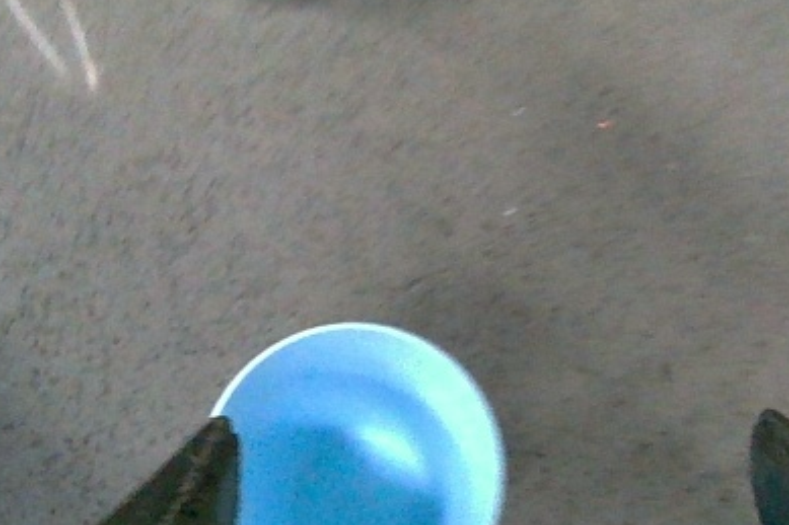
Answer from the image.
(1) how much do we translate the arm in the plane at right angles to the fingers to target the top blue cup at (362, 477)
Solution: Left: 3.2 cm, then down: 14.4 cm.
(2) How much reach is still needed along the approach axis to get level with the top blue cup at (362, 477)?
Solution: About 13.5 cm.
